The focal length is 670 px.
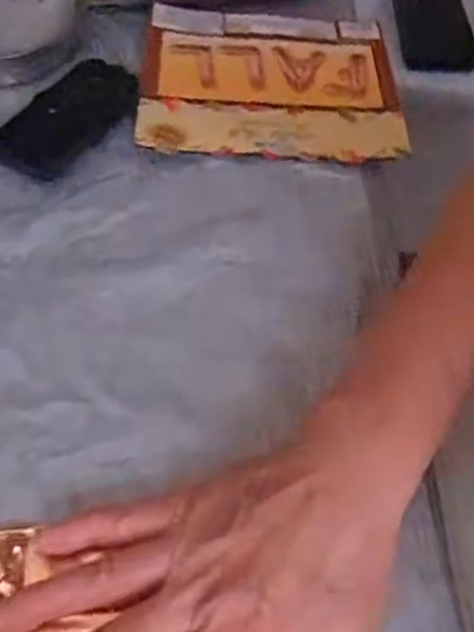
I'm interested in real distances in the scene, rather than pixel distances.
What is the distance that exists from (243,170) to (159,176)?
0.06 m

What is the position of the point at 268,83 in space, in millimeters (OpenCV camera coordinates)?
(24, -176, 487)

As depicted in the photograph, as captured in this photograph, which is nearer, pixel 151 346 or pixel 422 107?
pixel 151 346

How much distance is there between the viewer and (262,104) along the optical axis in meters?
0.48

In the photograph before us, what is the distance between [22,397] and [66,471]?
0.158 feet

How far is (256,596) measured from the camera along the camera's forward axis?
0.29 metres

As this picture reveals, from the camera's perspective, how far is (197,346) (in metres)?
0.39

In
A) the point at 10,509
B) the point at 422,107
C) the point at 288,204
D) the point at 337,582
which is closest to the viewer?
the point at 337,582

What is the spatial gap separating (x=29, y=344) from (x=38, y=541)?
10.3cm

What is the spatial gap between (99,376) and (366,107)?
0.903ft

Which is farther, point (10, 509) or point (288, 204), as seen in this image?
point (288, 204)

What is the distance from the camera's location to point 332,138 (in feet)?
1.52

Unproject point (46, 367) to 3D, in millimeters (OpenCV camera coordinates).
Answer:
(-102, 25, 375)

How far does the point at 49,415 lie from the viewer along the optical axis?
362 mm

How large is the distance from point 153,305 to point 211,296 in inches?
1.35

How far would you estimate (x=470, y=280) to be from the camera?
0.36 m

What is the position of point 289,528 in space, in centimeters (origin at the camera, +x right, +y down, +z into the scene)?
(2.3, 8.6, 30.3)

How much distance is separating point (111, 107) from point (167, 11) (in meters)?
0.12

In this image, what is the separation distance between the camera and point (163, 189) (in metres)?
0.43

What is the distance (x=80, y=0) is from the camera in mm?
510

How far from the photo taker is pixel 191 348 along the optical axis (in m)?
0.39

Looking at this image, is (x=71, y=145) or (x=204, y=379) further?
(x=71, y=145)

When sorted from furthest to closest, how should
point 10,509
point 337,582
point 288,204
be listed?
point 288,204 > point 10,509 > point 337,582
